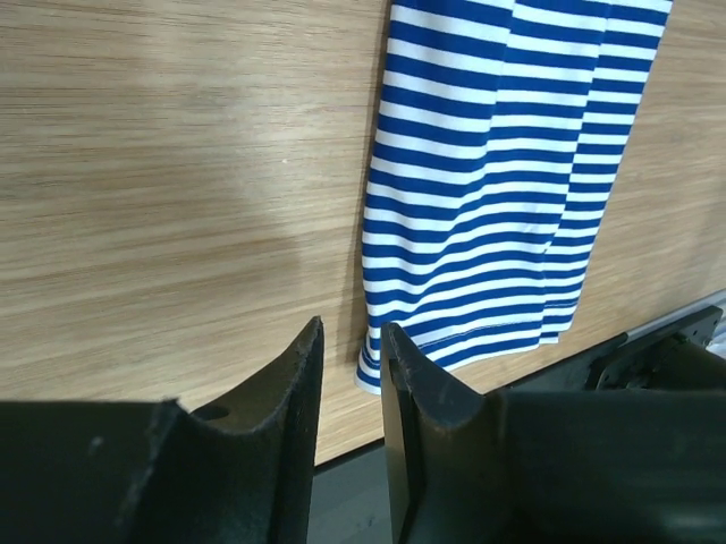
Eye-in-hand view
Ignoring sideways offset, the striped cloth at (511, 96) is ahead of the fingertips along the gripper's pointing direction by 8 cm.
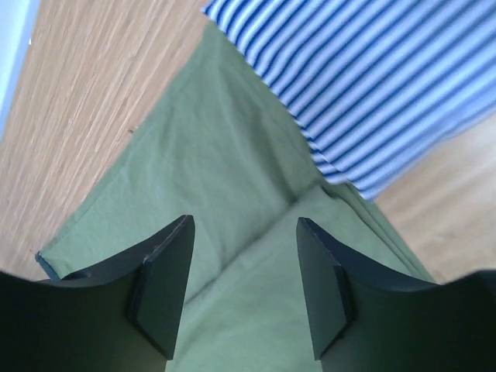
Ignoring sideways offset, the green cloth at (219, 155) is ahead of the fingertips along the gripper's pointing direction by 12 cm.
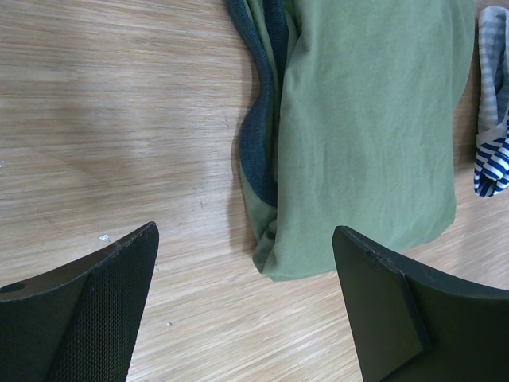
Ignoring sideways offset, the striped cloth at (491, 158) is ahead of the fingertips along the gripper's pointing direction by 15 cm.
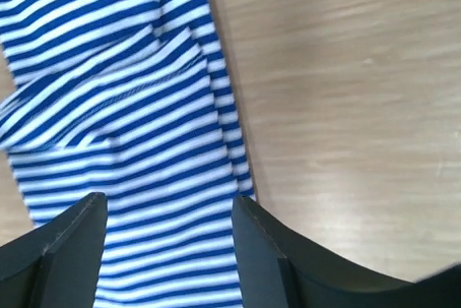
Ignoring sideways offset, the striped cloth at (119, 111) is ahead of the fingertips along the gripper's pointing direction by 8 cm.
